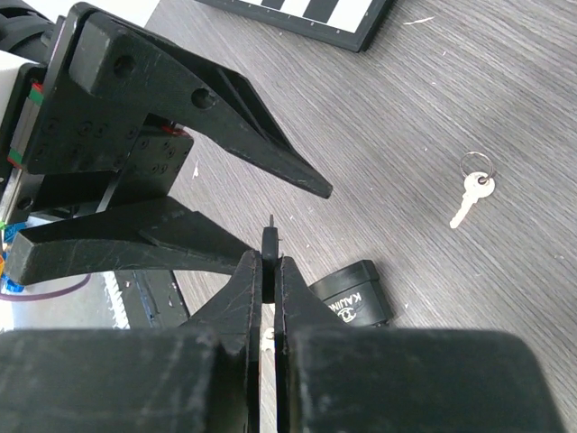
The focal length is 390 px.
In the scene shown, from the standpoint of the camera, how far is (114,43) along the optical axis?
4.46 inches

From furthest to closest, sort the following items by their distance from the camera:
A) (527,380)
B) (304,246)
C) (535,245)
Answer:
1. (304,246)
2. (535,245)
3. (527,380)

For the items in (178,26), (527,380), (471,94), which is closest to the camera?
(527,380)

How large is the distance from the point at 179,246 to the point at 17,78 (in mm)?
90

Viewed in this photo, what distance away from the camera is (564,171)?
250 millimetres

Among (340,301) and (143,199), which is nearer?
(143,199)

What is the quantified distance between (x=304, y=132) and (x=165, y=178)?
0.206m

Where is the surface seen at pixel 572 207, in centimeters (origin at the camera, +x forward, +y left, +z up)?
(24.4, -17.7, 0.5)

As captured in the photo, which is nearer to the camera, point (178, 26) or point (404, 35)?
point (404, 35)

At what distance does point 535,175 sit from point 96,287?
0.575 meters

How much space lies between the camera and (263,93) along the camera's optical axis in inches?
17.01

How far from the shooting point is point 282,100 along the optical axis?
412 millimetres

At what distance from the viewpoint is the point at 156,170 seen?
19.6 centimetres

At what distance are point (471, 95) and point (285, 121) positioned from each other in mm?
180

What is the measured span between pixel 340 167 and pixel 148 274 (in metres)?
0.301

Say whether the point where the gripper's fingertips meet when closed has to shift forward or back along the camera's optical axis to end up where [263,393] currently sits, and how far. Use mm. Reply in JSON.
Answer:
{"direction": "back", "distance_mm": 63}

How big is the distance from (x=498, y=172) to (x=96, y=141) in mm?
253

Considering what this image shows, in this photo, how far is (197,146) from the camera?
19.26 inches

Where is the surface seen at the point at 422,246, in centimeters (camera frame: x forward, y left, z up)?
(29.8, -10.1, -2.3)

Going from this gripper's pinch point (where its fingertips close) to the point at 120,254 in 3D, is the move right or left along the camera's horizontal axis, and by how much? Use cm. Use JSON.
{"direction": "left", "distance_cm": 6.5}

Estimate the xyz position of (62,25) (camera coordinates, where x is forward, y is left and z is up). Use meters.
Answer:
(0.123, 0.073, 0.061)

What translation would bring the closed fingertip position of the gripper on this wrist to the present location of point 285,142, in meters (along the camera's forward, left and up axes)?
(0.045, -0.005, 0.054)

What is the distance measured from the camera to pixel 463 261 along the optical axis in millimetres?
278

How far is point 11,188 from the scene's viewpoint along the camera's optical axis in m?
0.140

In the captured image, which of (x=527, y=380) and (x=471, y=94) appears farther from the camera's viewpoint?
(x=471, y=94)

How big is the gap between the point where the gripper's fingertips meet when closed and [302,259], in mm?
216

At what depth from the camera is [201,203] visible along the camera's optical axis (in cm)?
46.6
